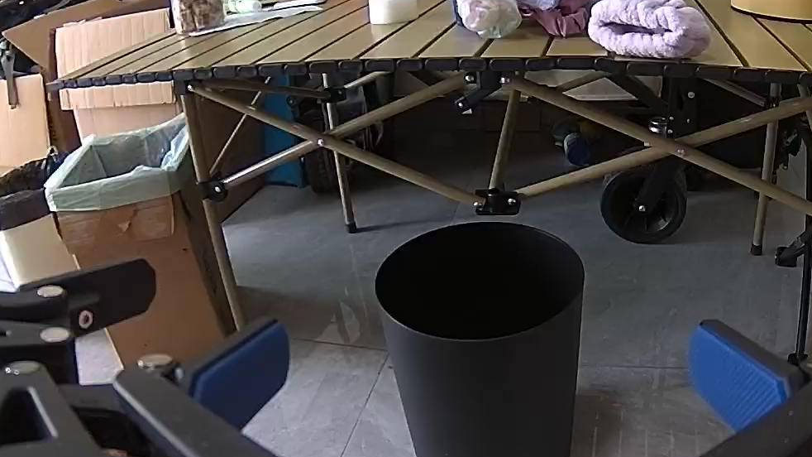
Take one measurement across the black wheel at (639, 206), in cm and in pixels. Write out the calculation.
True size ≈ 16.4 cm
Edges: (600, 206), (686, 206)
Size in pixels = 686 - 600 = 86 px
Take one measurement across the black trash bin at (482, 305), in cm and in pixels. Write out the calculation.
True size ≈ 18.7 cm
Edges: (391, 358), (577, 358)
Size in pixels = 577 - 391 = 186 px
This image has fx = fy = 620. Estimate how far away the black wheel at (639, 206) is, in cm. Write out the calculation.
Depth = focal length · true size / size in pixels = 620 · 16.4 / 86 = 118.2 cm
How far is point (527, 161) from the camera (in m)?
1.550
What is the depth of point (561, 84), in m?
1.125
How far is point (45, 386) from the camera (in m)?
0.068
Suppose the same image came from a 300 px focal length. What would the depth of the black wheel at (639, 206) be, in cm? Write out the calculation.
Depth = focal length · true size / size in pixels = 300 · 16.4 / 86 = 57.2 cm
